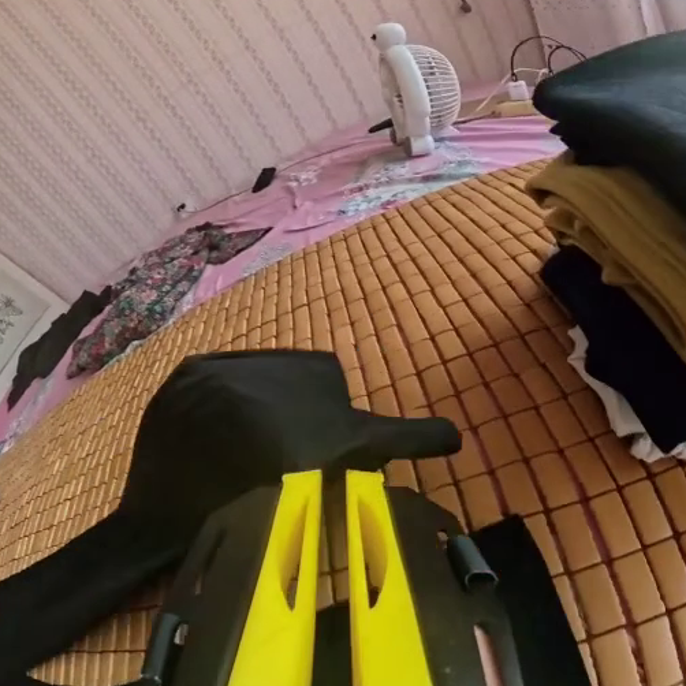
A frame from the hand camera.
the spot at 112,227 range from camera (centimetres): 156
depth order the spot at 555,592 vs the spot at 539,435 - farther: spot at 539,435
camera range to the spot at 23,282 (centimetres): 148
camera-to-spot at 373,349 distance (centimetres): 36
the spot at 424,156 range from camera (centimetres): 79
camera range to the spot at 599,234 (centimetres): 18
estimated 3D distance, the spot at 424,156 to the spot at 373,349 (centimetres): 60
